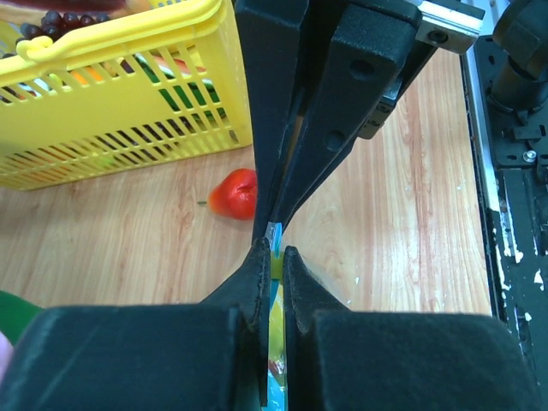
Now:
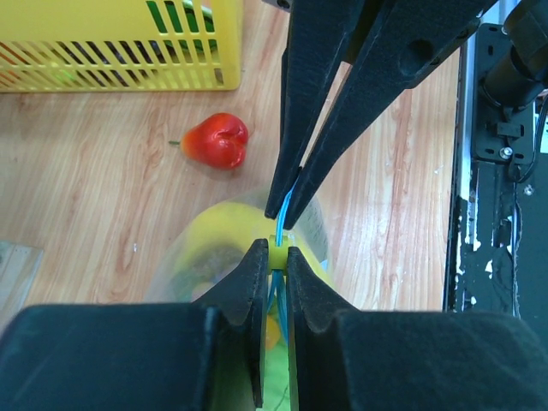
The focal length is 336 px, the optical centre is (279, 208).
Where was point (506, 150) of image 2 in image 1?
[529, 153]
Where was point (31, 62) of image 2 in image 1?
[76, 156]
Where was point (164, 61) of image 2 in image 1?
[183, 133]
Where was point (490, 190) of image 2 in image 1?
[521, 197]
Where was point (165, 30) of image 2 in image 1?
[178, 108]
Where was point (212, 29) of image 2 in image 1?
[218, 99]
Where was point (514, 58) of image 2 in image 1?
[512, 65]
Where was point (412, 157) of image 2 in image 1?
[431, 178]
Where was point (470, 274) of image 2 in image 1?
[518, 288]
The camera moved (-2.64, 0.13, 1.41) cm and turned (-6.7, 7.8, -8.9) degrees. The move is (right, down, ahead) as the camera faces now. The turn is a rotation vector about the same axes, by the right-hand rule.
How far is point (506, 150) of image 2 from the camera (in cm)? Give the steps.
Same point in image 1: (529, 153)
Lens distortion: small
Without the rotation = (529, 153) rotated by (6.7, -7.8, 8.9) degrees = (476, 152)
Shift in x = 476 - 506 = -30 px
Pixels from centre = 476 - 279 = 197 px
Depth = (focal length * move right - pixels from centre * move ahead) / shift = (336 * (-2.64) - 197 * 1.41) / (-30) = (-887.04 - 277.77) / (-30) = -1164.81 / (-30) = 38.8 cm
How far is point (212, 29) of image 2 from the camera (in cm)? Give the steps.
Same point in image 1: (218, 99)
Lens distortion: small
Without the rotation = (218, 99) rotated by (6.7, -7.8, 8.9) degrees = (188, 37)
Shift in x = 188 - 212 = -24 px
Pixels from centre = 188 - 279 = -91 px
Depth = (focal length * move right - pixels from centre * move ahead) / shift = (336 * (-2.64) - (-91) * 1.41) / (-24) = (-887.04 - (-128.31)) / (-24) = -758.73 / (-24) = 31.6 cm
